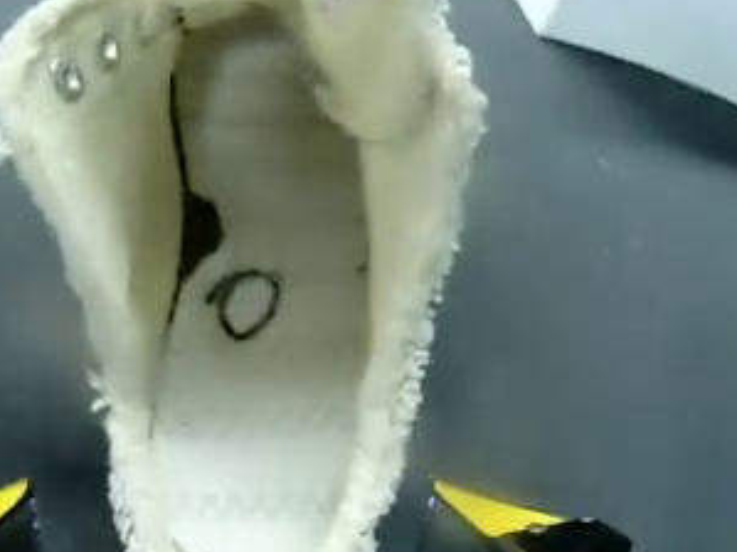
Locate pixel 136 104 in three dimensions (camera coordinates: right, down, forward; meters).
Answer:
(-0.060, -0.048, 0.127)

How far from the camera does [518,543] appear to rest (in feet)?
0.257

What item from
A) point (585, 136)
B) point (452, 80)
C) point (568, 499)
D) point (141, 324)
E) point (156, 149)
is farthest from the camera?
point (585, 136)

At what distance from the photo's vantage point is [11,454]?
0.130 metres

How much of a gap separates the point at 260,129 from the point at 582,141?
0.175 metres

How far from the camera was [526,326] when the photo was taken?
202 mm

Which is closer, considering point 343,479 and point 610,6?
point 343,479

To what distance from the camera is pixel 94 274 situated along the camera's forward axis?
9.9cm

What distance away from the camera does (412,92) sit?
10.9 centimetres

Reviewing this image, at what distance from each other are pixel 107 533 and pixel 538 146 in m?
0.249

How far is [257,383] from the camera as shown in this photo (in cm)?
15.3

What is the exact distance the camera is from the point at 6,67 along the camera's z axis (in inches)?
3.20

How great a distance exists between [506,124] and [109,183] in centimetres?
19.9

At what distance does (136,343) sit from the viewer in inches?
4.52

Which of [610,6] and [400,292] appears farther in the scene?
[610,6]

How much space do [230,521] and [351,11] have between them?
0.141 m

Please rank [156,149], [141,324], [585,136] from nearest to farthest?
[141,324] → [156,149] → [585,136]

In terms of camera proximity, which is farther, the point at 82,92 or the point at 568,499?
the point at 568,499

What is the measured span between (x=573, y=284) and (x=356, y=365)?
0.112 m

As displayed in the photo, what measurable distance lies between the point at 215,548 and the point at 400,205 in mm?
105

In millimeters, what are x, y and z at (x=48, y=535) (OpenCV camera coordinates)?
(-94, 80, 124)

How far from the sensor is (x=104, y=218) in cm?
10.7

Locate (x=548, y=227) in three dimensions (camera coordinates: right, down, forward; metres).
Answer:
(0.083, -0.022, 0.228)
